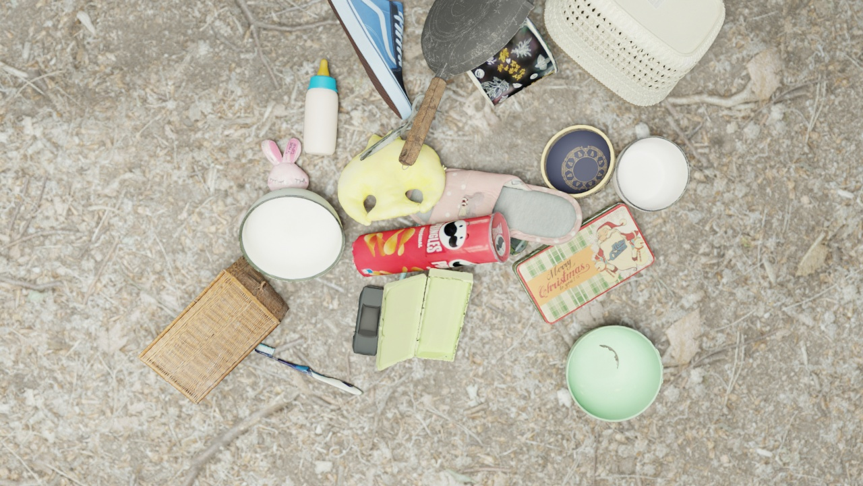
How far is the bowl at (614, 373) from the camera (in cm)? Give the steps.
Endpoints: (565, 371), (663, 371)
Physical size ≈ 15.5 cm
Size in the image = 663 - 565 = 98 px
Focal length ≈ 620 px
Distance from the camera = focal length * physical size / size in the image = 620 * 15.5 / 98 = 98.1 cm
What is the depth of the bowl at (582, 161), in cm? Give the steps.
Endpoints: (540, 161), (615, 161)
Physical size ≈ 11.6 cm
Size in the image = 615 - 540 = 75 px
Distance from the camera = focal length * physical size / size in the image = 620 * 11.6 / 75 = 95.9 cm
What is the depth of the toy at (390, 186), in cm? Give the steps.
Endpoints: (337, 182), (445, 181)
Physical size ≈ 16.5 cm
Size in the image = sqrt((445 - 337)^2 + (182 - 181)^2) = 108 px
Distance from the camera = focal length * physical size / size in the image = 620 * 16.5 / 108 = 94.7 cm
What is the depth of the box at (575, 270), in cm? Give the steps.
Endpoints: (529, 295), (640, 230)
Physical size ≈ 20.5 cm
Size in the image = sqrt((640 - 529)^2 + (295 - 230)^2) = 129 px
Distance from the camera = focal length * physical size / size in the image = 620 * 20.5 / 129 = 98.5 cm
